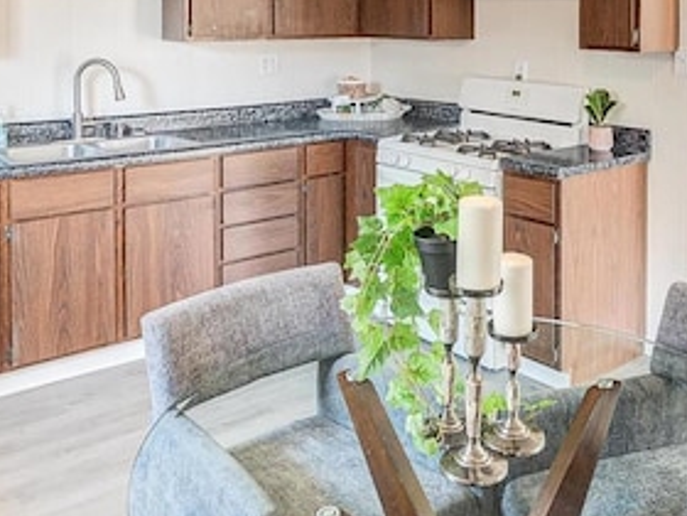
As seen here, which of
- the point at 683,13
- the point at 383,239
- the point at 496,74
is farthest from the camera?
the point at 496,74

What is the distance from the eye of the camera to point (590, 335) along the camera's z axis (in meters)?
2.72

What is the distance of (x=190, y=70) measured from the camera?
4928 millimetres

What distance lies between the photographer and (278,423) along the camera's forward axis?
226cm

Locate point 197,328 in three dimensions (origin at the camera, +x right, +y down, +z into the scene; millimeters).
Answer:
(-344, 164, 2338)

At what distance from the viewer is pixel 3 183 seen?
151 inches

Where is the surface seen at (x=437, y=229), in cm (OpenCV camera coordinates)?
(17, -5, 169)

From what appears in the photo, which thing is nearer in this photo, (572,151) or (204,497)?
(204,497)

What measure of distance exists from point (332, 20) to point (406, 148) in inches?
41.0

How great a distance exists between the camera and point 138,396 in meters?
4.02

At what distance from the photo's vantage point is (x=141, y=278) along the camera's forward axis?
169 inches

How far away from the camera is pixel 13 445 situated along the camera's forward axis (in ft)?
11.8

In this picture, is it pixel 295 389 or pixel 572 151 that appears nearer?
pixel 295 389

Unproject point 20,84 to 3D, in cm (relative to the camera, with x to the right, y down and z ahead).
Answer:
(-144, -78, 440)

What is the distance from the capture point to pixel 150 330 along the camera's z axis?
7.52 feet

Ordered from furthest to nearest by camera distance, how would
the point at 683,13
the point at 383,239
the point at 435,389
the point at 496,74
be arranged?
the point at 496,74
the point at 683,13
the point at 435,389
the point at 383,239

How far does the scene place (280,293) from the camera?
2.50m

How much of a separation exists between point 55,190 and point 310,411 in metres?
2.08

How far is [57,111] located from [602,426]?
11.0ft

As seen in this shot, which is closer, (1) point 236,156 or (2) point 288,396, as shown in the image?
(2) point 288,396

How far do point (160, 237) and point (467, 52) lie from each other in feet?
6.21

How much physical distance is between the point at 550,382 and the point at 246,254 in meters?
2.27

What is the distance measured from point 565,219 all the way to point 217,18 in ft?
6.59
